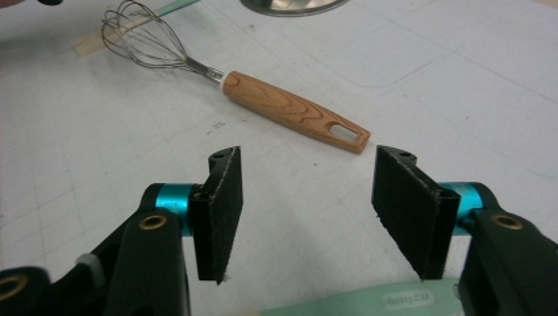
Q1. Please tell me whether the point at (409, 116) or the point at (192, 98) is farther from the camera.
A1. the point at (192, 98)

Q2. From the camera, how far is the point at (141, 119)? Give it in inches. A rough figure will do.
A2. 9 inches

Q3. I wonder if the point at (437, 274) is further away from the camera than the point at (108, 153).
A3. no

